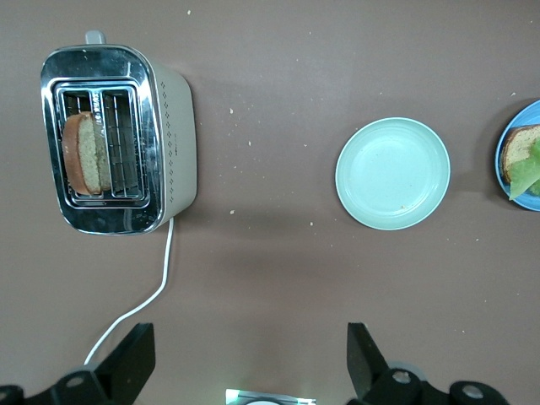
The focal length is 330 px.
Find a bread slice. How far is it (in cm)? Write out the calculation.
Location: (83, 141)
Endpoints: (79, 114), (90, 194)
Apparent size = √((90 - 79)² + (194 - 114)²) = 81 px
Physical size ≈ 9.9 cm
Distance = focal length · physical size / apparent size = 330 · 9.9 / 81 = 40.3 cm
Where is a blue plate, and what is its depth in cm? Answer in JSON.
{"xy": [521, 200], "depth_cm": 57.6}
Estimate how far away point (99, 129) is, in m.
0.425
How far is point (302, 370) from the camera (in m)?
0.691
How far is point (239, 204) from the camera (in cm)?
62.0
